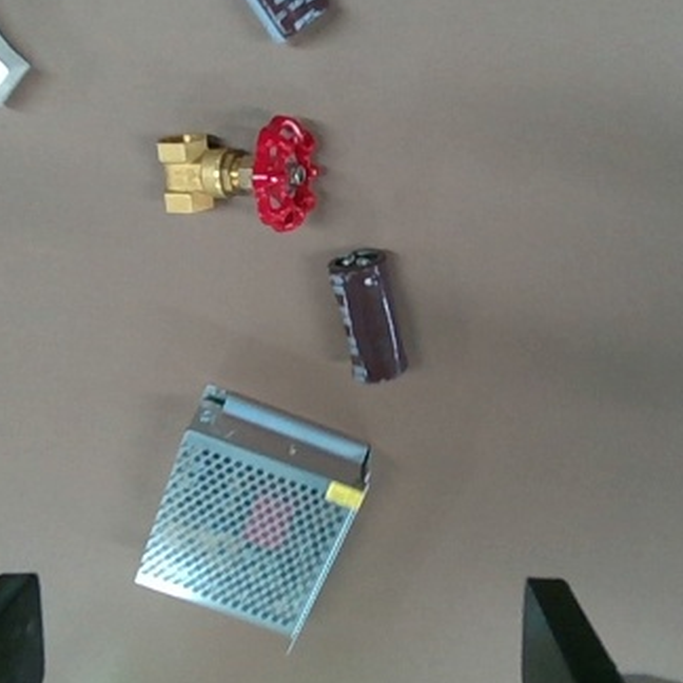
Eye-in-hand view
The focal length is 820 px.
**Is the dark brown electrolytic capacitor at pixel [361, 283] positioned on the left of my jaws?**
No.

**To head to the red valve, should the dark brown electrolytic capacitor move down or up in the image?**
Up.

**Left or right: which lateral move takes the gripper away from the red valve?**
Right.

